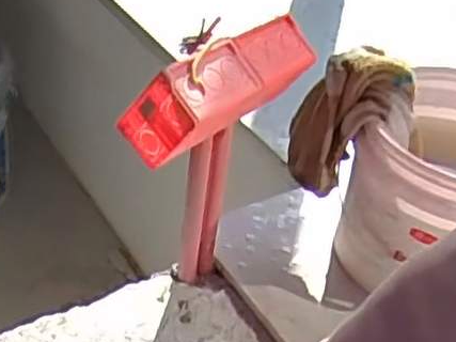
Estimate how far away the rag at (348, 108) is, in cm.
77.0
